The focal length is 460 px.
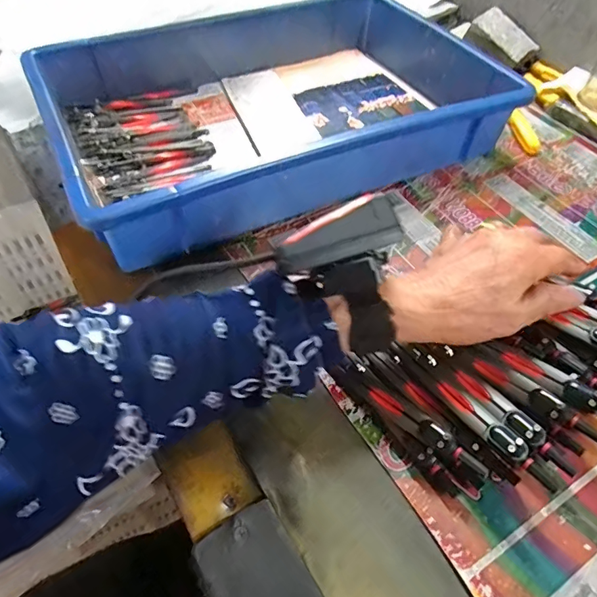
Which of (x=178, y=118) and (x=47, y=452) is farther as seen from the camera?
(x=178, y=118)

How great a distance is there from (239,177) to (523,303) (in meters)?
0.210

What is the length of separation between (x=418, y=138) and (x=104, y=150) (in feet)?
0.982

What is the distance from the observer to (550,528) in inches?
10.53

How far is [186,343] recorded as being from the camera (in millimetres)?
238

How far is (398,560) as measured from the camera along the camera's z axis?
254 mm

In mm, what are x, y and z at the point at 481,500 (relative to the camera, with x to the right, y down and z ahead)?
(108, 120, 272)

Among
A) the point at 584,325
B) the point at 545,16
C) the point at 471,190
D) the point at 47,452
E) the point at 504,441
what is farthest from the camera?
the point at 545,16

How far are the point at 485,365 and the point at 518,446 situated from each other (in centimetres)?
6.1

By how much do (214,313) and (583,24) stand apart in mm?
587

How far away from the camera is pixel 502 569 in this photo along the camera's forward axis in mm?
252

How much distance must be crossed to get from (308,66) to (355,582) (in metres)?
0.571

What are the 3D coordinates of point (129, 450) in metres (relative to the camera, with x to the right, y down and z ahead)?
(-0.093, 0.083, 0.250)

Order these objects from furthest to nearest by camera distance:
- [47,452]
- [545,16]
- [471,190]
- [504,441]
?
[545,16], [471,190], [504,441], [47,452]

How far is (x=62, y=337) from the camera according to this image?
22.3 cm

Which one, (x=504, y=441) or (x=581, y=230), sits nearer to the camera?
(x=504, y=441)

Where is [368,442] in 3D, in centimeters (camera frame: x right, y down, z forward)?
(4.5, 9.2, 29.4)

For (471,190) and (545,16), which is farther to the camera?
(545,16)

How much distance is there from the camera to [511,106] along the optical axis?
0.432 meters

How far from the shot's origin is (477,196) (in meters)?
0.448

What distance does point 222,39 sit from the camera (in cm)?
52.1

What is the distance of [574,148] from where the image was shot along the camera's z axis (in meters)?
0.500

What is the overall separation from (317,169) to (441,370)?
0.191 meters
